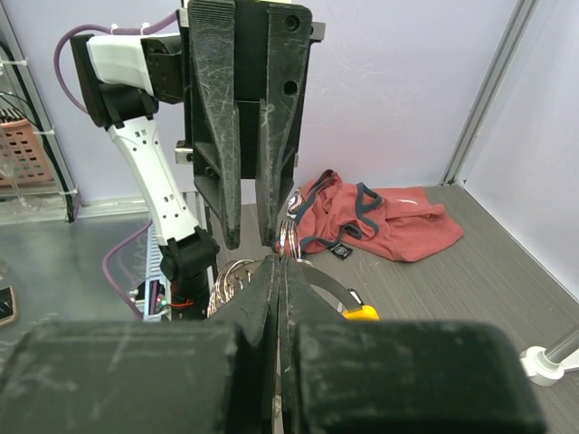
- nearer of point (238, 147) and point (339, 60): Point (238, 147).
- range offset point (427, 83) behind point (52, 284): 7.3 inches.
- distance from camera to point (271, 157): 6.8 inches.
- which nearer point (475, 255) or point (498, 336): Point (498, 336).
